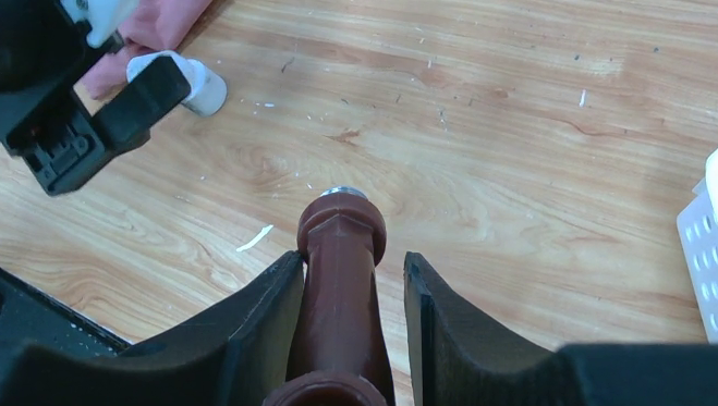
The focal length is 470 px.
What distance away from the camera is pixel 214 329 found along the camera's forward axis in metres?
0.09

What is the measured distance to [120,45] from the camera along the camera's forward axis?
0.21 meters

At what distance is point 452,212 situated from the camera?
302 millimetres

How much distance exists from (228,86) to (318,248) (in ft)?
0.98

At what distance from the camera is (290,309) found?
12.7 centimetres

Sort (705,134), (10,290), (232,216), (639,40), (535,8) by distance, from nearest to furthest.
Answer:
(705,134) < (639,40) < (535,8) < (232,216) < (10,290)

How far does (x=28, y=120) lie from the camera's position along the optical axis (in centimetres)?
22.5

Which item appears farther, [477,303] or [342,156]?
[342,156]

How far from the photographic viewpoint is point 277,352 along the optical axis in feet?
0.36

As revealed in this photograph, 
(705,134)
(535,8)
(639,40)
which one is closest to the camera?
(705,134)

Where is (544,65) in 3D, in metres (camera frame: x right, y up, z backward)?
(0.123, 0.091, -0.304)

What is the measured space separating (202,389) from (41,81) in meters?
0.21

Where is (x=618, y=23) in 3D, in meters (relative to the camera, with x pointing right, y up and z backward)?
(0.168, 0.116, -0.295)

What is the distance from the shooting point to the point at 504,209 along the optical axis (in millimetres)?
292

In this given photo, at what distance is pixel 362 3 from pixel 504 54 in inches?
4.79

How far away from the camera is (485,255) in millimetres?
289

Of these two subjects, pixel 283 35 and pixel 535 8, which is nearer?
pixel 535 8

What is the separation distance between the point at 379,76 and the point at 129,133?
17.9cm

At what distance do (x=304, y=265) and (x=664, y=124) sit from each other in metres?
0.25

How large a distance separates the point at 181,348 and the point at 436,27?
31.4 cm

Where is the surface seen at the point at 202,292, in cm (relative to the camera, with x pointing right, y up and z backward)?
(-11.6, -6.7, -35.2)

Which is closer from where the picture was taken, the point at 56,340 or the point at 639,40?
the point at 639,40

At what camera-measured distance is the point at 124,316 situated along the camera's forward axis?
1.216 ft
